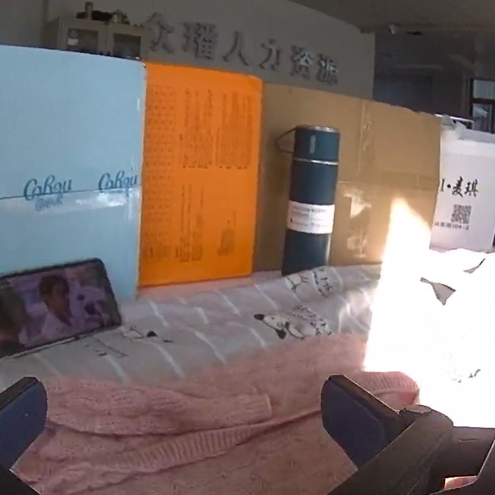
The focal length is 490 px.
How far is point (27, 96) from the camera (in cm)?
38.9
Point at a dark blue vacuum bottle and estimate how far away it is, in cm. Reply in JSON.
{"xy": [314, 160], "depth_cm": 58.7}
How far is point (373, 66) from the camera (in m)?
5.64
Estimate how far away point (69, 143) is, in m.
0.43
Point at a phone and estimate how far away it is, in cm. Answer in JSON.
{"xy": [44, 306], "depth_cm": 42.3}
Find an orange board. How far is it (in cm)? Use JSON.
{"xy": [202, 119], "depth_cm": 57.6}
